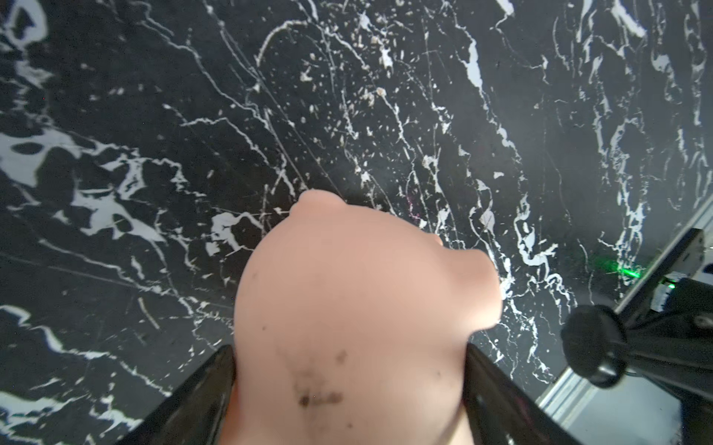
TCP delta to the pale pink piggy bank at [362, 306]: right by 4 millimetres, up by 35 millimetres, back by 9 millimetres
